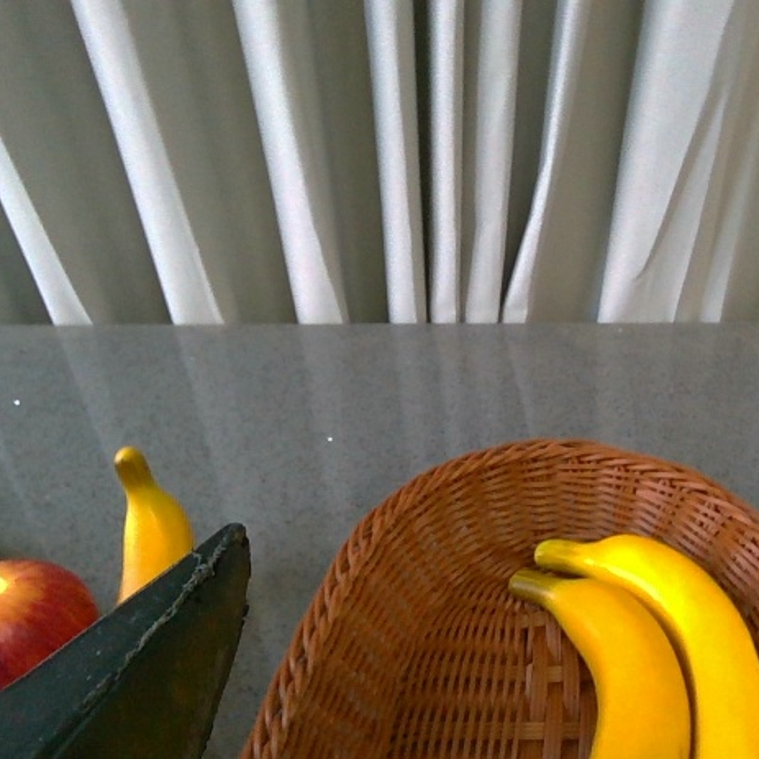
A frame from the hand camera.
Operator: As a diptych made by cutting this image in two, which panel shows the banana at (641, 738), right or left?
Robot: Right
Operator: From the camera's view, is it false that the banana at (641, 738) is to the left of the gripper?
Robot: Yes
